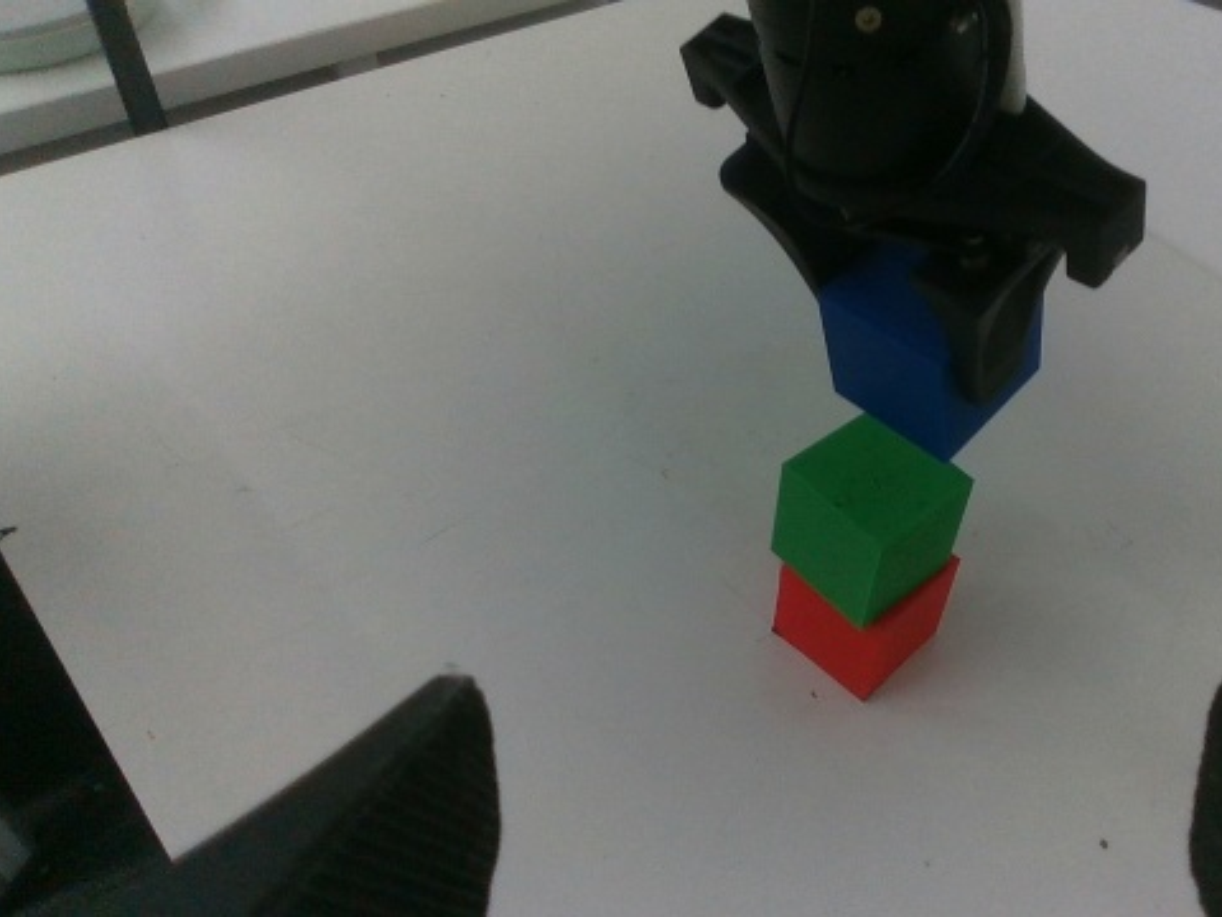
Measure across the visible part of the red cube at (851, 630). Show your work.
Actual size ~ 6.4 cm
Edges: (780, 635), (938, 626)
Size in pixels = sqrt((938 - 780)**2 + (635 - 626)**2) = 158 px
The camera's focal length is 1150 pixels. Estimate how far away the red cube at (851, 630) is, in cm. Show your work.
Distance from the camera = focal length * actual size / size in pixels = 1150 * 6.4 / 158 = 46.6 cm
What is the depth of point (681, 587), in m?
0.483
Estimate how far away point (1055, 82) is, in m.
0.700
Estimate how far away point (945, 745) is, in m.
0.448
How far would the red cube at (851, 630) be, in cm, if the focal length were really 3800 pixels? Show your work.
Distance from the camera = focal length * actual size / size in pixels = 3800 * 6.4 / 158 = 153.9 cm
